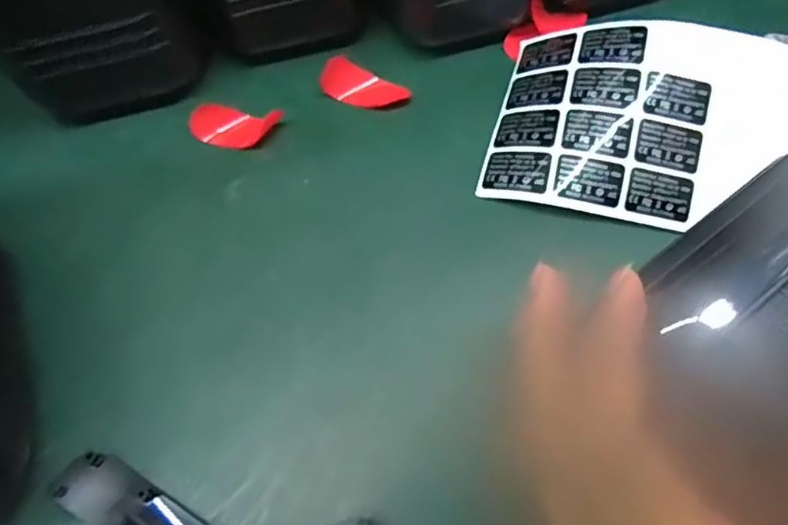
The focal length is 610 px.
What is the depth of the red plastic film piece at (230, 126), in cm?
27.1
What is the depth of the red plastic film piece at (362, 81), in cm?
28.3
